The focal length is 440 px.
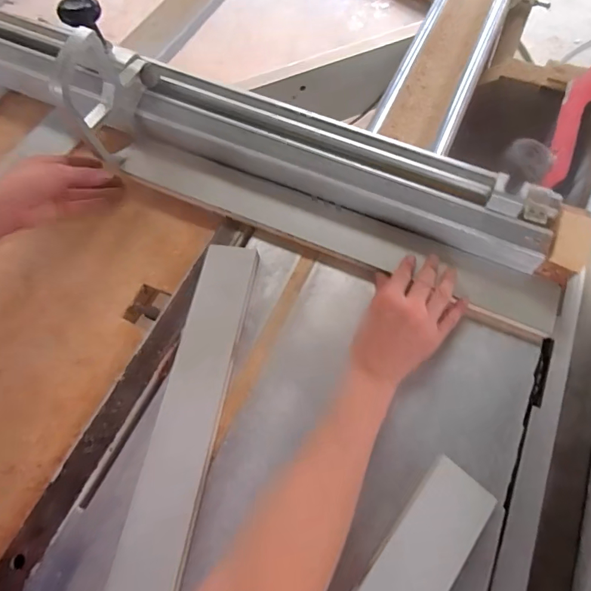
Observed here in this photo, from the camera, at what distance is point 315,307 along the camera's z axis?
1.772ft

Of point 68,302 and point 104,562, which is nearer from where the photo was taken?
point 104,562

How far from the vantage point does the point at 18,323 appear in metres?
0.59

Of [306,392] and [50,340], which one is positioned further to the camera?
[50,340]

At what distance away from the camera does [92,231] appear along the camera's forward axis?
2.061 feet

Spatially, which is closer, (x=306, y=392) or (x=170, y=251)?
(x=306, y=392)

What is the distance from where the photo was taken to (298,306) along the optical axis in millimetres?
544

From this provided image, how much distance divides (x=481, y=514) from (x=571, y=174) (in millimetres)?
513

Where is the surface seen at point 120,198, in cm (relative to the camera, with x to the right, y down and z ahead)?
(-23.8, -14.0, 63.9)

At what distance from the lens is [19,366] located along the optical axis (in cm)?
57.0

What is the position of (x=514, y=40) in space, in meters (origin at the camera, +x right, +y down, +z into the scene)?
(0.616, -0.717, 1.074)

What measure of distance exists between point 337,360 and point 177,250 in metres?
0.26

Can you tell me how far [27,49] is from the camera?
0.67 metres

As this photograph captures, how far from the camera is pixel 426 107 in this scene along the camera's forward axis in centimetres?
76.0

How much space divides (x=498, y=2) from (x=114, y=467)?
108.4cm

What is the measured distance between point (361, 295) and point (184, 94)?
0.37 meters

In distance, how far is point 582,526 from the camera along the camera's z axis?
16.35 inches

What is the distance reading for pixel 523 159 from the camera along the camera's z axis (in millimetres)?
393

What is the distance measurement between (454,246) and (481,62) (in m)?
0.57

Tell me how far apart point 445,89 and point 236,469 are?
723mm

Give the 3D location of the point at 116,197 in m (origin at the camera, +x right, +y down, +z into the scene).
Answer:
(-0.244, -0.142, 0.639)
